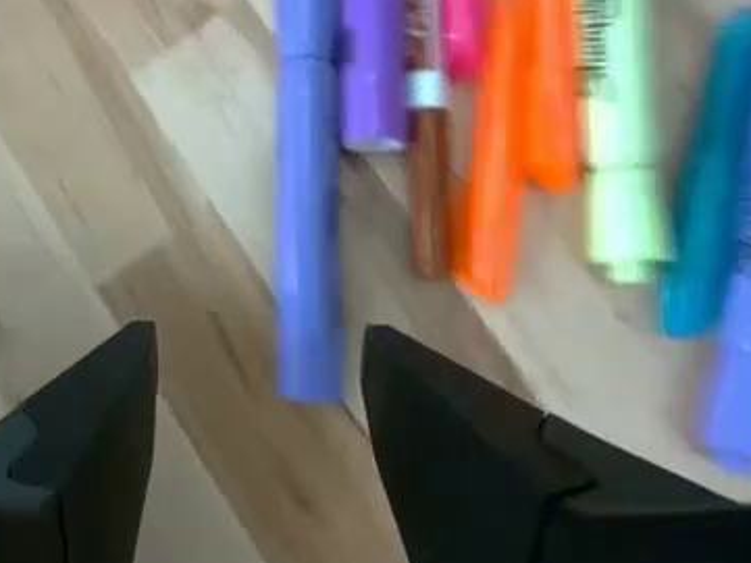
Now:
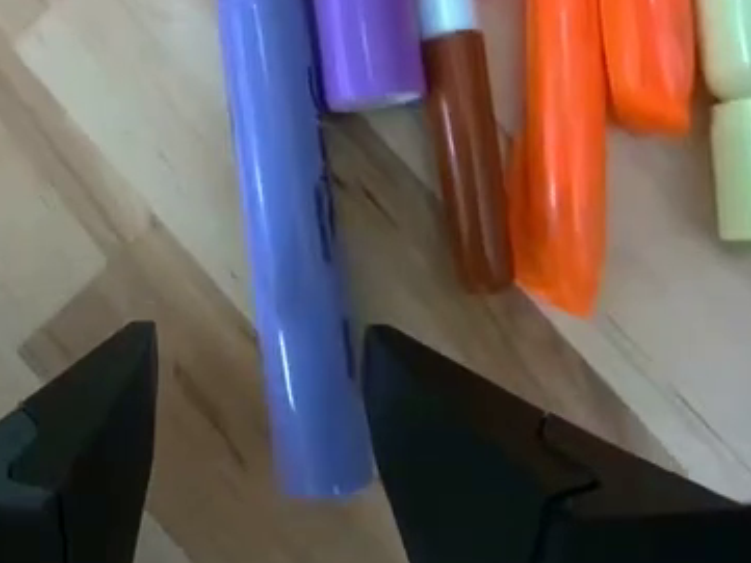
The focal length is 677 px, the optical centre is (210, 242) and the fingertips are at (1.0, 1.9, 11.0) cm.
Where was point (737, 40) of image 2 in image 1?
[606, 135]
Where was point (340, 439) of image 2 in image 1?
[321, 368]
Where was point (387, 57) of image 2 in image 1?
[385, 117]
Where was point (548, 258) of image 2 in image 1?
[475, 265]
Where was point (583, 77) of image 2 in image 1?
[507, 149]
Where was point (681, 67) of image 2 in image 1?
[569, 148]
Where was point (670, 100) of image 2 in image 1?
[561, 169]
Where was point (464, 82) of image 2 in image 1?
[433, 143]
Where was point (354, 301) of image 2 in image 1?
[344, 283]
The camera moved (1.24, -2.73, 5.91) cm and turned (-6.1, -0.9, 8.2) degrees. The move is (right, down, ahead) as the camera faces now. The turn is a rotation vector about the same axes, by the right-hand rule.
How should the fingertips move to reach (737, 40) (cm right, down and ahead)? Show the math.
In image 1: (606, 135)
Lens distortion: small
Corrected for the turn = (606, 135) rotated by (6.1, 0.9, -8.2) degrees = (606, -1)
Parallax in x = 606 - 737 = -131 px
Pixels from centre = 606 - 210 = 396 px
Depth = (focal length * move right - pixels from centre * move ahead) / parallax = (677 * 1.24 - 396 * 5.91) / (-131) = (839.48 - 2340.36) / (-131) = -1500.88 / (-131) = 11.5 cm
Right of the camera: about 9.1 cm
Down from the camera: about -3.5 cm
Offset = (right, down, depth) - fingertips = (9.1, -3.5, 11.5) - (1.0, 1.9, 11.0) = (8.1, -5.4, 0.5) cm
If I closed now, would that point be between the fingertips? no
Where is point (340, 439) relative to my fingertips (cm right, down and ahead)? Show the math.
In image 1: (321, 368)
Lens distortion: small
Corrected for the turn = (321, 368) rotated by (6.1, 0.9, -8.2) degrees = (342, 277)
Parallax in y = 277 - 439 = -162 px
Pixels from centre = 277 - 242 = 35 px
Depth = (focal length * move down - pixels from centre * move ahead) / parallax = (677 * (-2.73) - 35 * 5.91) / (-162) = (-1848.21 - 206.85) / (-162) = -2055.06 / (-162) = 12.7 cm
Right of the camera = (x - centre x) * depth / focal length = (340 - 210) * 12.7 / 677 = 2.4 cm
Down from the camera = (y - centre y) * depth / focal length = (439 - 242) * 12.7 / 677 = 3.7 cm
Offset = (right, down, depth) - fingertips = (2.4, 3.7, 12.7) - (1.0, 1.9, 11.0) = (1.4, 1.8, 1.7) cm
If I closed now, would that point be between the fingertips? no
